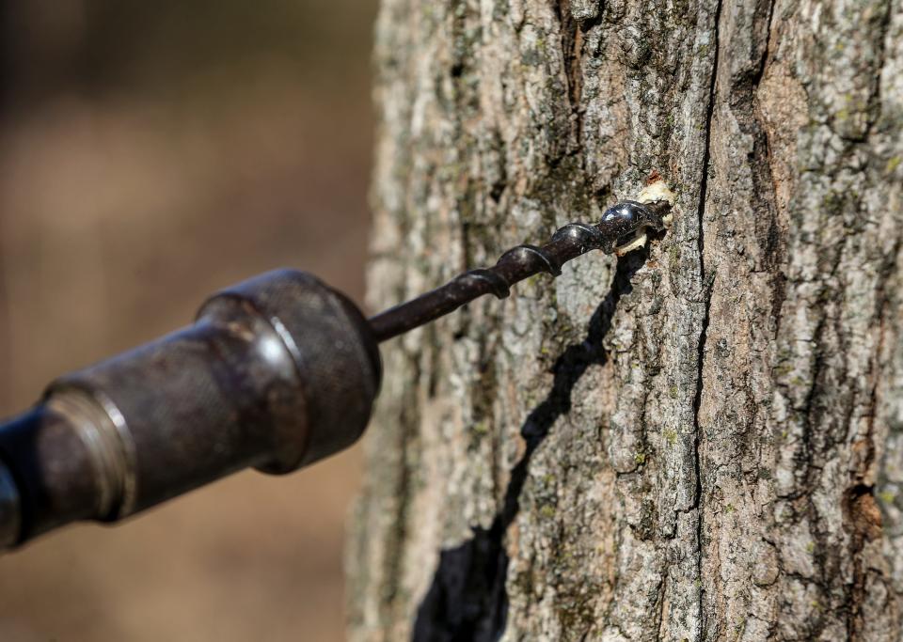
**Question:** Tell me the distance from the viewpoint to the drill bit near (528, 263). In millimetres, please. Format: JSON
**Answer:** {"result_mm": 392}

